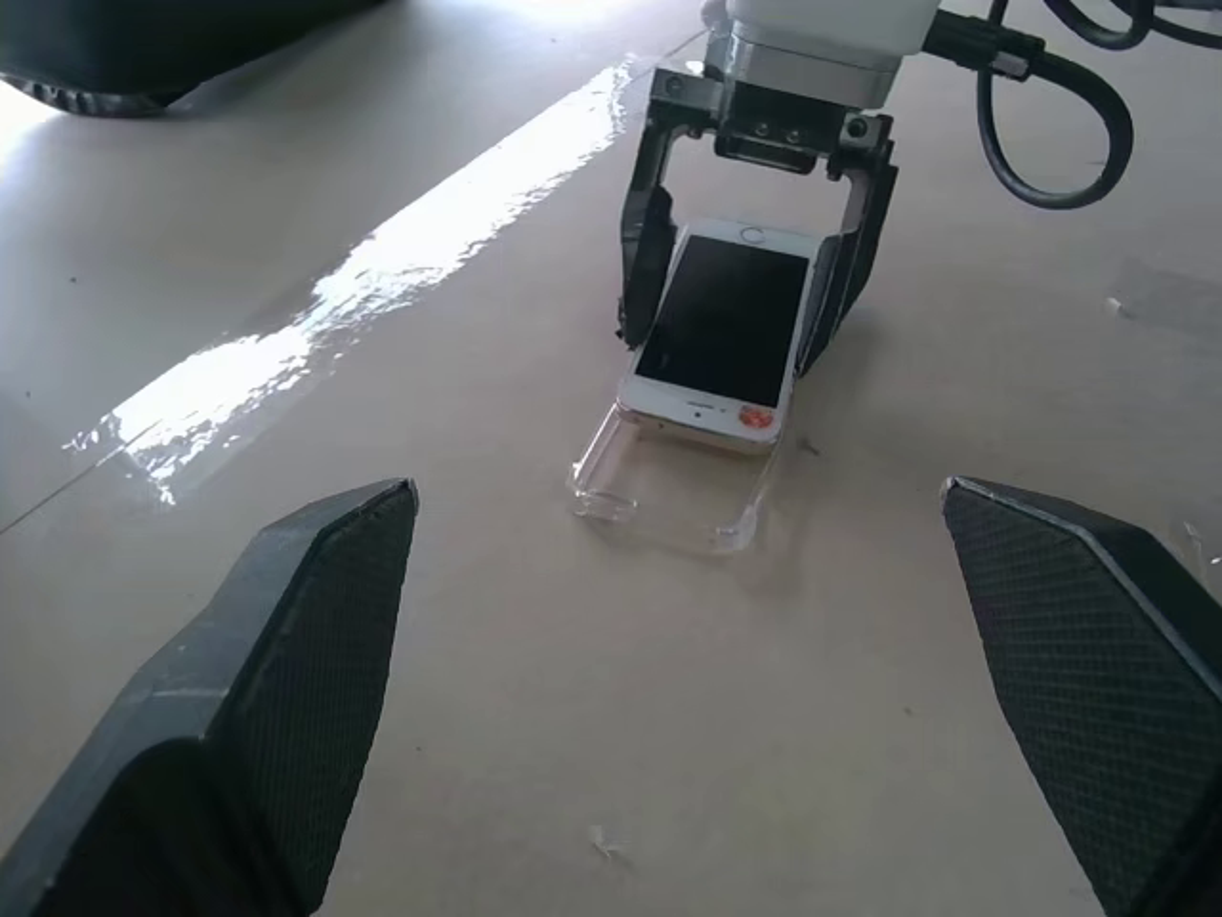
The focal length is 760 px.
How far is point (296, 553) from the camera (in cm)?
7.2
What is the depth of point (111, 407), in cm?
25.1
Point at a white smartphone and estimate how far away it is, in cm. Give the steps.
Position in the image: (711, 371)
Opposite edges: (658, 314), (797, 349)
Apparent size = √((797 - 658)² + (349 - 314)²) = 143 px
Real size ≈ 5.0 cm
Distance = focal length × real size / apparent size = 760 × 5.0 / 143 = 26.6 cm
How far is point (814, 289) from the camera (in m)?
0.26
